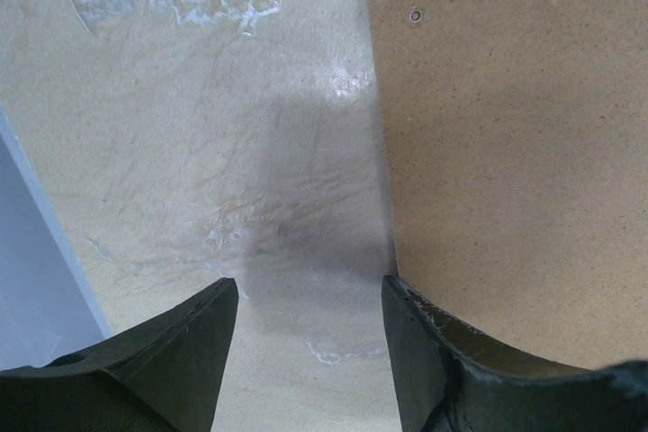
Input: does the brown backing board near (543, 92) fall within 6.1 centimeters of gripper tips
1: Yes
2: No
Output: 2: No
